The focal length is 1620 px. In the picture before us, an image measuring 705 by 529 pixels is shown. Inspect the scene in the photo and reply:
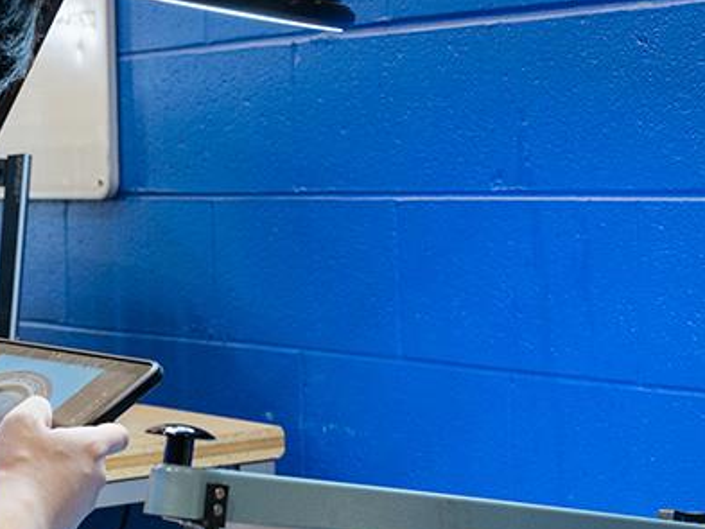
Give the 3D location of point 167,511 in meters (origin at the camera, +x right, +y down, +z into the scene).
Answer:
(-0.13, 0.17, 1.12)

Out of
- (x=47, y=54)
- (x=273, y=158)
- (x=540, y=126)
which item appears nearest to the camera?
(x=540, y=126)

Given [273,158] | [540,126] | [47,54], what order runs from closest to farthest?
[540,126]
[273,158]
[47,54]

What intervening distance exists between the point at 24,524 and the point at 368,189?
4.23 feet

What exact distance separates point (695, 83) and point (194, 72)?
1.00 meters

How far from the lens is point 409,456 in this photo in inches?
89.3

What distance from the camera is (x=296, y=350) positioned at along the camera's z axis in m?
2.46

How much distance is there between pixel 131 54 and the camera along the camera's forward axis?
9.08 feet

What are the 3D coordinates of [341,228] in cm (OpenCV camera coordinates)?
(-2, -5, 236)

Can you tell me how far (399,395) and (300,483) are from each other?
111 centimetres

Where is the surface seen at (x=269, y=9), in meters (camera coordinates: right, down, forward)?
(-0.08, -0.25, 1.63)

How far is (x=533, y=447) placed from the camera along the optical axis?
6.88 feet

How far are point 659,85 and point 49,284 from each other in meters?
1.44

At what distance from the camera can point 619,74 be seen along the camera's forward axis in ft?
6.44

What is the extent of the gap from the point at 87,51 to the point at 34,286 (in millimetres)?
477

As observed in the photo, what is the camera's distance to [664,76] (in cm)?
191

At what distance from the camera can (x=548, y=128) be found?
6.73ft

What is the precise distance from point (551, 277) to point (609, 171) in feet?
0.53

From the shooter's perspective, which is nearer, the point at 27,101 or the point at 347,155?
the point at 347,155

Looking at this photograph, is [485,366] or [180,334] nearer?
[485,366]

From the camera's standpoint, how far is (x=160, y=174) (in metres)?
2.71

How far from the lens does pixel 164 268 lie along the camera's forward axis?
2710 millimetres

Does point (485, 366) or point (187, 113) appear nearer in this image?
point (485, 366)
